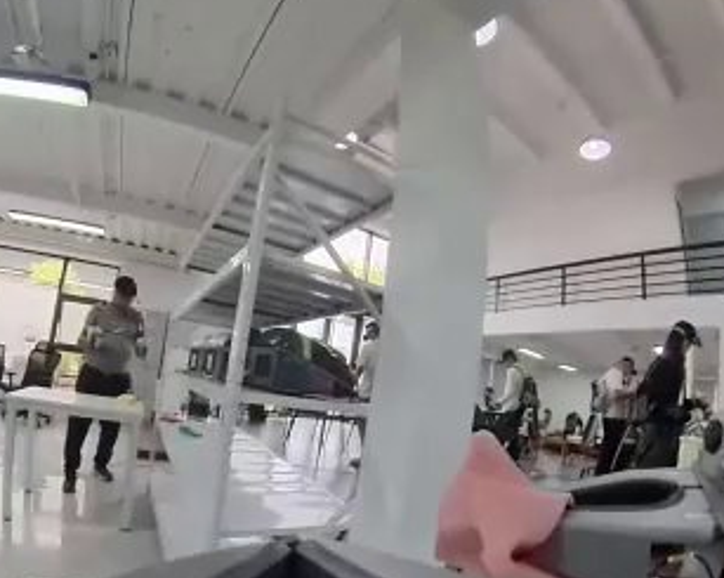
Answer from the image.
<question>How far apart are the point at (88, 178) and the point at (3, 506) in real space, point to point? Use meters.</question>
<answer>3.2 metres</answer>
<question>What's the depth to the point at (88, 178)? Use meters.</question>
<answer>3.0 metres</answer>
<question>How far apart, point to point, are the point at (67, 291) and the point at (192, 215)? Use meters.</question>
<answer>2.2 metres</answer>
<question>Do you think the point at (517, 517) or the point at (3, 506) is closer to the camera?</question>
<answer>The point at (517, 517)</answer>
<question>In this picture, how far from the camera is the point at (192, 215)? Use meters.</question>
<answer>3.8 metres</answer>
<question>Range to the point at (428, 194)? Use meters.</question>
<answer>1.2 metres</answer>
